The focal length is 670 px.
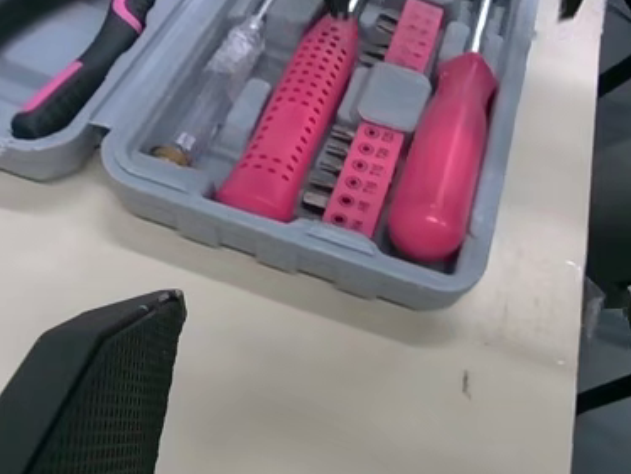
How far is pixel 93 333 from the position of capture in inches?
2.98

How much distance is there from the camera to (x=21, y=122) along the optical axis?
0.677 ft

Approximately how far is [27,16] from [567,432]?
0.751 feet

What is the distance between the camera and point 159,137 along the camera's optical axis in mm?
215

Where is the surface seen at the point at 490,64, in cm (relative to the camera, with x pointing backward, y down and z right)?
(-25.7, -6.7, 6.8)

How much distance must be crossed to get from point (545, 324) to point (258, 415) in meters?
0.096

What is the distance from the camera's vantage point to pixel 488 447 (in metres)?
0.182

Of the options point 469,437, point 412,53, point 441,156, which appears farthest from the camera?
point 412,53

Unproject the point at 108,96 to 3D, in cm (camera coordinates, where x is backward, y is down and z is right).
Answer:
(-21.8, -4.5, -6.6)

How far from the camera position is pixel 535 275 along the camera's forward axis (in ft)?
0.718

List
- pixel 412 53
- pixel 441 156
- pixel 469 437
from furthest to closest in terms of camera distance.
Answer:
pixel 412 53 > pixel 441 156 > pixel 469 437

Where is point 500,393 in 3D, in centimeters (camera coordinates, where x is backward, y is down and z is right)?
(-19.2, 4.7, 5.5)

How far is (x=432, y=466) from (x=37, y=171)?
146 mm

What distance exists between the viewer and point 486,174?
0.717 ft

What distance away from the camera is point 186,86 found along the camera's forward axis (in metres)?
0.228

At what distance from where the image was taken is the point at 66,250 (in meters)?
0.202

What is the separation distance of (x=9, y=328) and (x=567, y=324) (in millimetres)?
167

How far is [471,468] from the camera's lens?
0.585ft

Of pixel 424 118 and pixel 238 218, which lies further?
pixel 424 118

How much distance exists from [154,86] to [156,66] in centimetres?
1.0

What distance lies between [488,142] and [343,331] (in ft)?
0.282

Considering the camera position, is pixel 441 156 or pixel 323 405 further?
pixel 441 156
